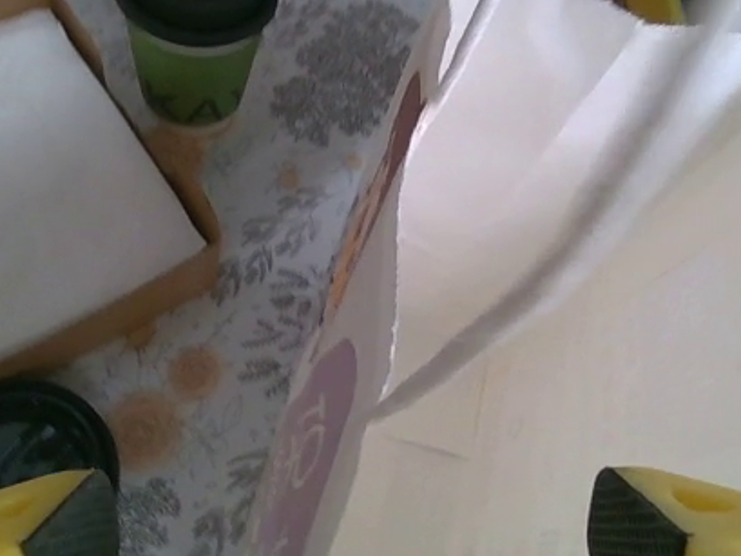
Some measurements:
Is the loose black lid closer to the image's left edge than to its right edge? yes
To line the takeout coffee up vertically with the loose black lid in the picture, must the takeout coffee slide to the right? no
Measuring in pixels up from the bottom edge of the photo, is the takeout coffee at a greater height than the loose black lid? yes
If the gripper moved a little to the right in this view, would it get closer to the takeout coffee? no
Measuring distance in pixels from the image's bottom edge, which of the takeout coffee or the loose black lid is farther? the takeout coffee
